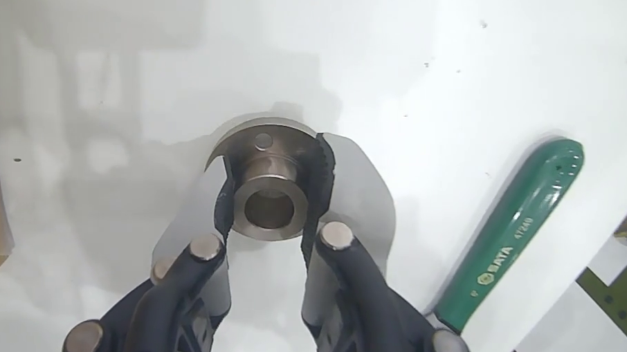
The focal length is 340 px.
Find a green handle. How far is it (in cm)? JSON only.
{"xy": [550, 170], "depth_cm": 13.0}
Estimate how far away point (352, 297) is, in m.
0.07
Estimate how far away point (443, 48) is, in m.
0.12
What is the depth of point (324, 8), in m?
0.12
